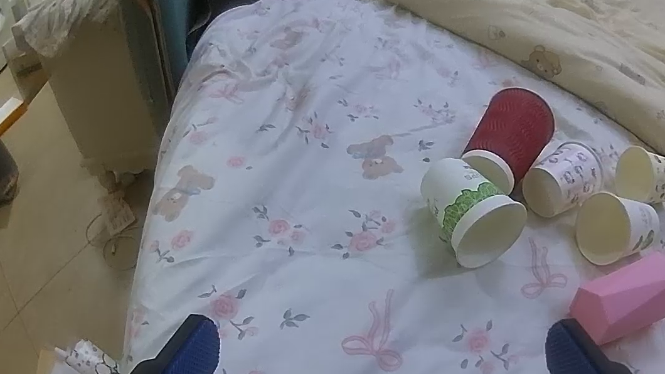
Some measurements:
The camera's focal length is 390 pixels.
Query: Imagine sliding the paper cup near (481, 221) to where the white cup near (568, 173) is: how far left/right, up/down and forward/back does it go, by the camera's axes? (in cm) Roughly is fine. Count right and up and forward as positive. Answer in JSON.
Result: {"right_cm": 11, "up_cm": 4, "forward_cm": 6}
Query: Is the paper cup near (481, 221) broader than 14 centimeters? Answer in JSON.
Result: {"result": false}
